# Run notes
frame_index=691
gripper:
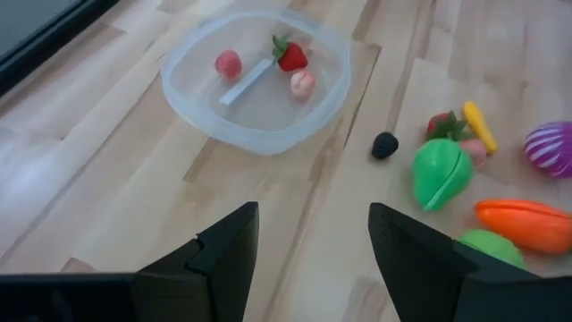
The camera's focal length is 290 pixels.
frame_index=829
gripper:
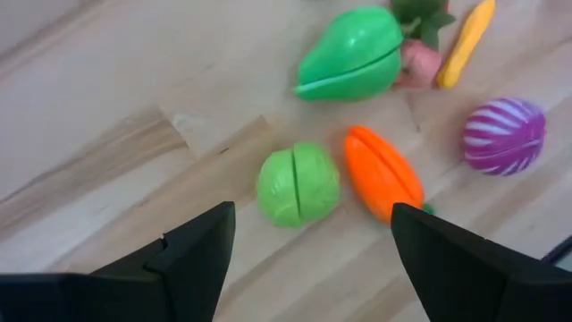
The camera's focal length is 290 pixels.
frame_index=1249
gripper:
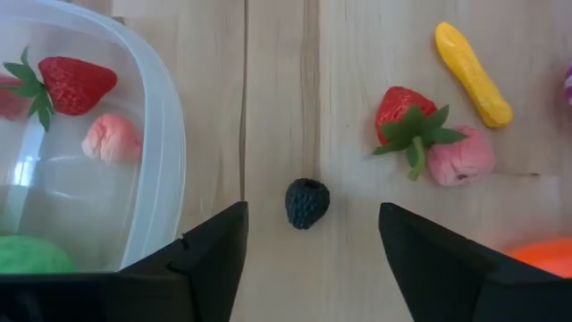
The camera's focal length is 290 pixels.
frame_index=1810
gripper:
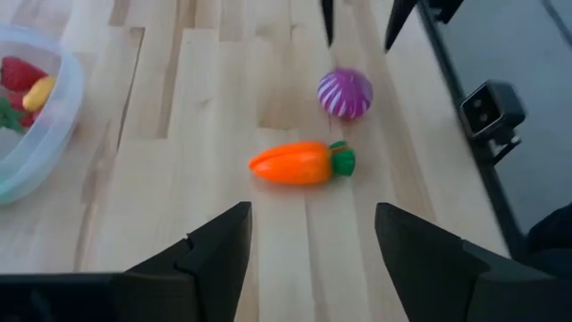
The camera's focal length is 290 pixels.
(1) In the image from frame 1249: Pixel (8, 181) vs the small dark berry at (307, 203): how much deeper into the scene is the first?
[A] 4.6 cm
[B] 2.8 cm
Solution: [B] 2.8 cm
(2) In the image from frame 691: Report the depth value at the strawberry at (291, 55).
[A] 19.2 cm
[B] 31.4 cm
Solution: [B] 31.4 cm
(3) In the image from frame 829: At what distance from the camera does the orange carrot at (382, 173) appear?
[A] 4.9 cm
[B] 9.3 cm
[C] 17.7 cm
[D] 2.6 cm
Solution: [C] 17.7 cm
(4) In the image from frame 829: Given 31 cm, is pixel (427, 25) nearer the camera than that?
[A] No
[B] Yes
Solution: [B] Yes
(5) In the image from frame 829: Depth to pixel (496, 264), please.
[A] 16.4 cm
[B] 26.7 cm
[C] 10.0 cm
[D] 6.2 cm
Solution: [D] 6.2 cm
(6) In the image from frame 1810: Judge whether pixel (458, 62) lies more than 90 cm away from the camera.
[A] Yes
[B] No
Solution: [B] No
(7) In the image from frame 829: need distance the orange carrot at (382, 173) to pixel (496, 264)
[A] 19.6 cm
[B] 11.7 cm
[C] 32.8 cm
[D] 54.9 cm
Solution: [B] 11.7 cm
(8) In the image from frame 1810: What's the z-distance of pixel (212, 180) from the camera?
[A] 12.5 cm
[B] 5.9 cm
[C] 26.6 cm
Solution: [C] 26.6 cm
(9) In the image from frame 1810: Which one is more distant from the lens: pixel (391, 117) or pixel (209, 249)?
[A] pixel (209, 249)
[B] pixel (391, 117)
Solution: [B] pixel (391, 117)
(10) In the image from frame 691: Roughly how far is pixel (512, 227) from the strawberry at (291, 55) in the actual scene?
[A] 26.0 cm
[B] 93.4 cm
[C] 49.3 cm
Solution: [A] 26.0 cm
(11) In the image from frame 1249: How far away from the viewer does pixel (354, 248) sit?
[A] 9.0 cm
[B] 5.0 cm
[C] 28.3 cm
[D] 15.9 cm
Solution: [D] 15.9 cm
